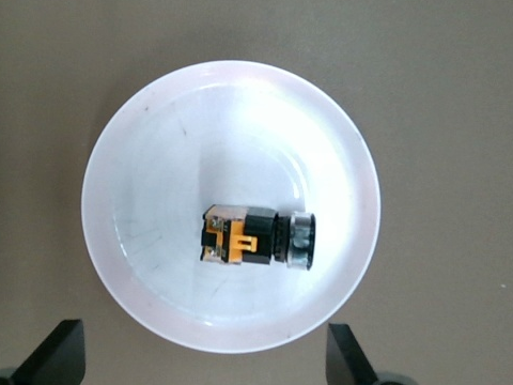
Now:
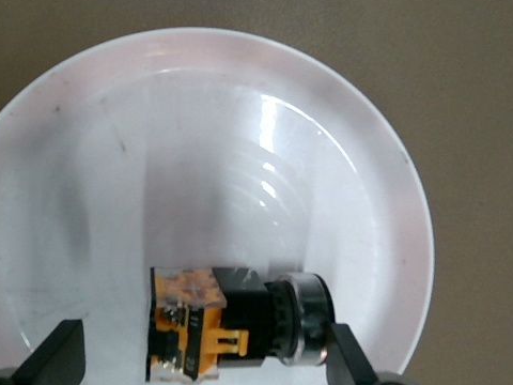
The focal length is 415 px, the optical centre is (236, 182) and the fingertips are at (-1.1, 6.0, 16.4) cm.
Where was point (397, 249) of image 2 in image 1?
[360, 199]
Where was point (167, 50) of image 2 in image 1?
[212, 73]
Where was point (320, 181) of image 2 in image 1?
[310, 154]
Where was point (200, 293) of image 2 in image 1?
[233, 214]
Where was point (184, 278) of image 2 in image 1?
[223, 209]
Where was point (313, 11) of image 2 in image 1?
[303, 45]
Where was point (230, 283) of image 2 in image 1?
[252, 212]
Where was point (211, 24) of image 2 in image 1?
[239, 56]
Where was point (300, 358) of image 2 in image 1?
[292, 257]
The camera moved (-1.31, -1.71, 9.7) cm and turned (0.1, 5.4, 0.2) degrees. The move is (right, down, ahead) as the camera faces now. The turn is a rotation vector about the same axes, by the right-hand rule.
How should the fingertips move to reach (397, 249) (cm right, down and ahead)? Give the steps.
Same point in image 1: (360, 199)
Lens distortion: small
Corrected for the turn = (360, 199) rotated by (-0.1, -5.4, -0.2) degrees = (319, 199)
Parallax in x = 319 - 397 = -78 px
Pixels from centre = 319 - 236 = 83 px
Depth = (focal length · move right - pixels from centre · move ahead) / parallax = (415 · (-1.31) - 83 · 9.7) / (-78) = (-543.65 - 805.1) / (-78) = -1348.75 / (-78) = 17.3 cm
Right of the camera = (x - centre x) · depth / focal length = (397 - 236) · 17.3 / 415 = 6.7 cm
Down from the camera = (y - centre y) · depth / focal length = (249 - 182) · 17.3 / 415 = 2.8 cm
From the fingertips = (right, down, depth) - fingertips = (6.7, 2.8, 17.3) - (-1.1, 6.0, 16.4) = (7.8, -3.2, 0.9) cm
Is that point where the fingertips would close? no
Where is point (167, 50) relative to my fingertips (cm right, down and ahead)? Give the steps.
Same point in image 1: (212, 73)
Lens distortion: small
Corrected for the turn = (212, 73) rotated by (-0.1, -5.4, -0.2) degrees = (172, 73)
Parallax in y = 73 - 50 = 23 px
Pixels from centre = 73 - 182 = -109 px
Depth = (focal length · move down - pixels from centre · move ahead) / parallax = (415 · (-1.71) - (-109) · 9.7) / 23 = (-709.65 - (-1057.3)) / 23 = 347.65 / 23 = 15.1 cm
Right of the camera = (x - centre x) · depth / focal length = (167 - 236) · 15.1 / 415 = -2.5 cm
Down from the camera = (y - centre y) · depth / focal length = (50 - 182) · 15.1 / 415 = -4.8 cm
From the fingertips = (right, down, depth) - fingertips = (-2.5, -4.8, 15.1) - (-1.1, 6.0, 16.4) = (-1.4, -10.8, -1.3) cm
Is that point where the fingertips would close? no
